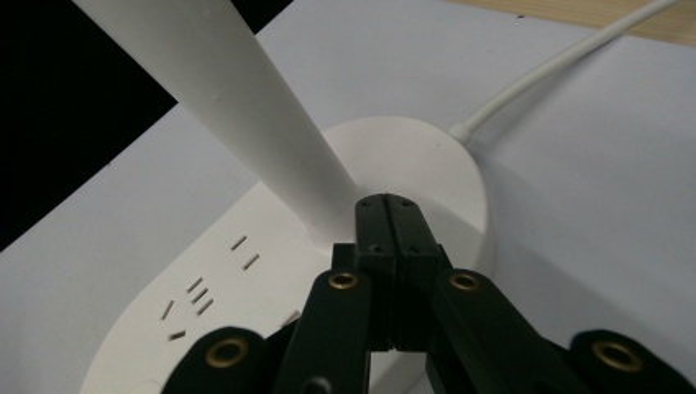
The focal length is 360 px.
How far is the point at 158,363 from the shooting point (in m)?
0.132

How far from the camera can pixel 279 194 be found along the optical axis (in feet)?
0.351

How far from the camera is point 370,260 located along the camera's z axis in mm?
74

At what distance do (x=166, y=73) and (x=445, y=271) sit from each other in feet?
0.224

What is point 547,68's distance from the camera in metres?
0.161

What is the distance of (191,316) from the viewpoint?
13.8 cm

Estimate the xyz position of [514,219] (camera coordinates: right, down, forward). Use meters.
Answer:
(0.065, 0.008, 0.138)

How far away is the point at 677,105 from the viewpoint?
0.446 ft

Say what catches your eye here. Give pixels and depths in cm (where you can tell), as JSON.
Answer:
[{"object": "stem", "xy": [247, 123], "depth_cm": 8.1}, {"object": "white cord", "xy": [560, 59]}]

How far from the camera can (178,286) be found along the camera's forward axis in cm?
14.9

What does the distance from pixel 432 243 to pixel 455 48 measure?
0.165 m

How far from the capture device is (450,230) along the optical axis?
0.113 meters

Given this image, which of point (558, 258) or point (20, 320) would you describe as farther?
point (20, 320)

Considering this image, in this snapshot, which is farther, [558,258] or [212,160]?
[212,160]

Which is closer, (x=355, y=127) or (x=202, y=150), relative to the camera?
(x=355, y=127)

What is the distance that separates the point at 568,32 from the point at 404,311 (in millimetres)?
177

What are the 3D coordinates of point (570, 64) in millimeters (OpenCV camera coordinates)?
(105, -62, 165)

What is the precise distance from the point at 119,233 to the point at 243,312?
16.2cm
